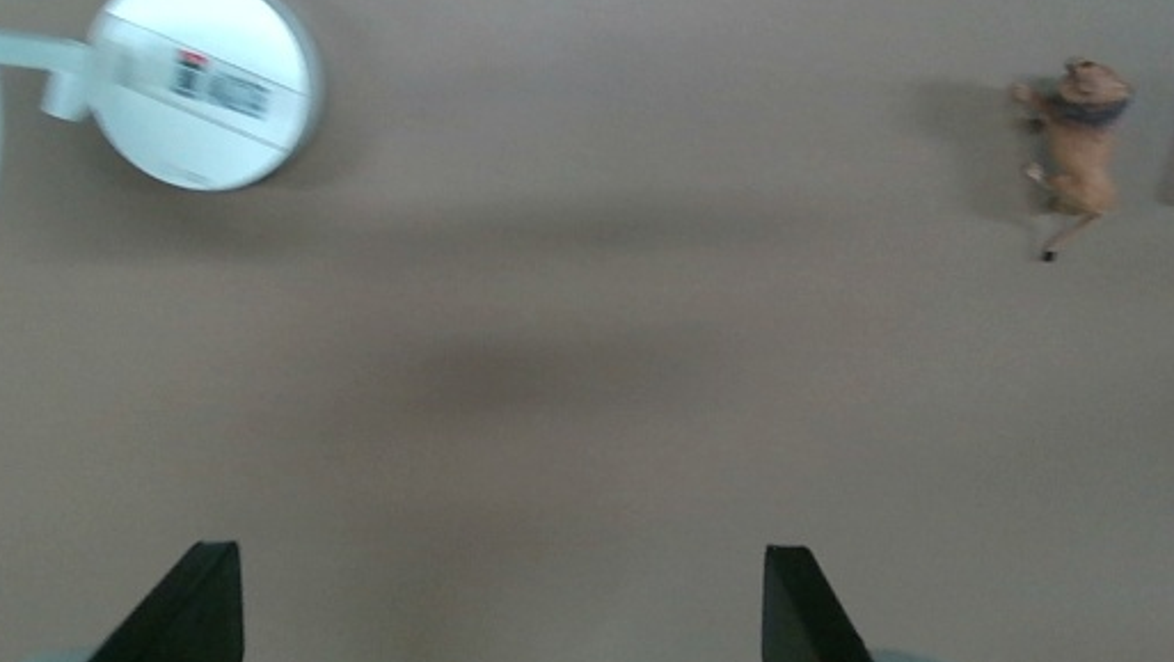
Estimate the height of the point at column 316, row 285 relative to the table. ~0.0 centimetres
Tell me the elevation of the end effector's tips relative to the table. ~37.8 centimetres
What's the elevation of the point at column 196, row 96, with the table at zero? ~2.7 centimetres
